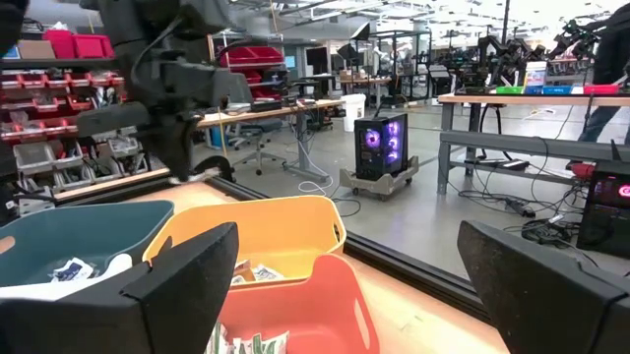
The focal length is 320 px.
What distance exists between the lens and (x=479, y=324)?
305 millimetres

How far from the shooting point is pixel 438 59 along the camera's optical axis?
4.16m

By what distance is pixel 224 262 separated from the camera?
0.310ft

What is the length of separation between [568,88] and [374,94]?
3.17m

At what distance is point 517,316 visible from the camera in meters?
0.08

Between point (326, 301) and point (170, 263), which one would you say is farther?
point (326, 301)

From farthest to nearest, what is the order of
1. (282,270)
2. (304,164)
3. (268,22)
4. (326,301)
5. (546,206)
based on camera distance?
1. (268,22)
2. (304,164)
3. (546,206)
4. (282,270)
5. (326,301)

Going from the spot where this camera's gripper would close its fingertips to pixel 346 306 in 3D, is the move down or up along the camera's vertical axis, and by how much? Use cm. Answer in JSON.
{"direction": "down", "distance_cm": 9.8}

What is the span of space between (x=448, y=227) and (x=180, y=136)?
1.77m

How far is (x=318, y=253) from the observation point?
1.451 feet

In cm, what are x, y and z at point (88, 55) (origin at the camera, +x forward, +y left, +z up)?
(187.9, 135.5, 73.4)

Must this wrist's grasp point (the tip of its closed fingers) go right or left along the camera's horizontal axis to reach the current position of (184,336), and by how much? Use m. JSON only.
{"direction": "left", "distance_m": 0.041}

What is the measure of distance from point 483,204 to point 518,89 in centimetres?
84.3

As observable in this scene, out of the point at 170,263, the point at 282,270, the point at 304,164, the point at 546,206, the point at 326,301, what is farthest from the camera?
the point at 304,164

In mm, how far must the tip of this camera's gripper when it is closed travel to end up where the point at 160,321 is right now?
62

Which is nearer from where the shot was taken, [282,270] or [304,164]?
[282,270]

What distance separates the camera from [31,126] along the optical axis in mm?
1888

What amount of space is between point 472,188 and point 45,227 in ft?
8.00

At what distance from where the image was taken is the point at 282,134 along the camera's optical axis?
4.11 m

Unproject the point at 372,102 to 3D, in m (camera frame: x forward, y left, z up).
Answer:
(4.408, -0.795, 1.049)

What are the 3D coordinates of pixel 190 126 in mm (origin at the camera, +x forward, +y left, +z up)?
(377, 148, 62)

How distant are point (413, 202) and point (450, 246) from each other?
0.60m

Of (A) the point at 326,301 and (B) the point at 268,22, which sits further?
(B) the point at 268,22

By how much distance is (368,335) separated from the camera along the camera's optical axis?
0.24 metres

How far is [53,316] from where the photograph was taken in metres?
0.04

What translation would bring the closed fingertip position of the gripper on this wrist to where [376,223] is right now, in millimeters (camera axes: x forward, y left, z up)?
(1848, -366, -260)

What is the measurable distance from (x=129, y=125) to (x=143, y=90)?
2.22 inches
